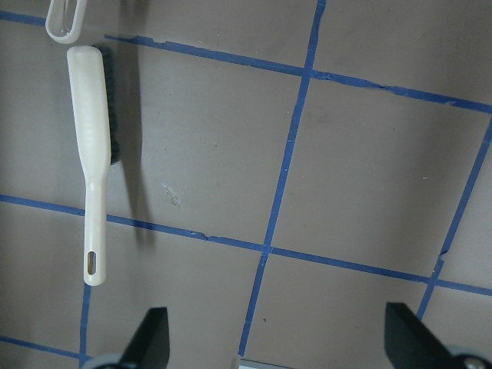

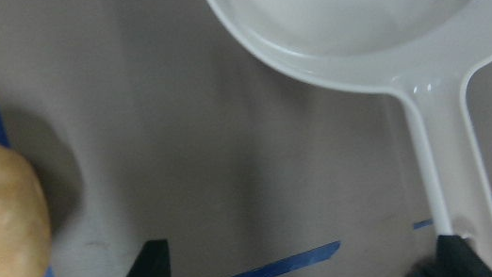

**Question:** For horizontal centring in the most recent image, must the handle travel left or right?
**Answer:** Left.

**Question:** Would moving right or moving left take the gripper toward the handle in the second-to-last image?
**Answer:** Left.

